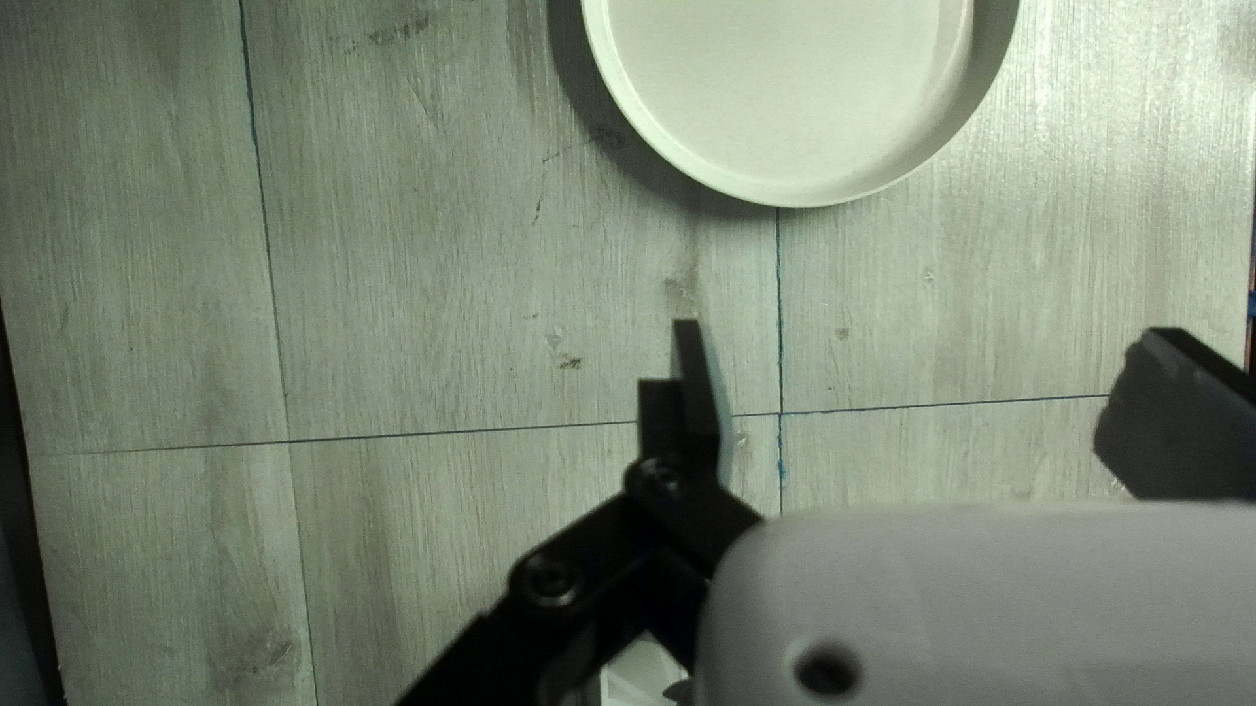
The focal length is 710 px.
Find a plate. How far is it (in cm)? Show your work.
Position in the image: (795, 97)
Opposite edges: (617, 103), (978, 103)
Size in pixels = 978 - 617 = 361 px
Actual size ≈ 21.2 cm
Distance from the camera = focal length * actual size / size in pixels = 710 * 21.2 / 361 = 41.7 cm
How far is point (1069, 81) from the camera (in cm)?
43.2
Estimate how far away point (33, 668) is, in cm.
44.6
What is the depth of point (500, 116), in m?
0.418
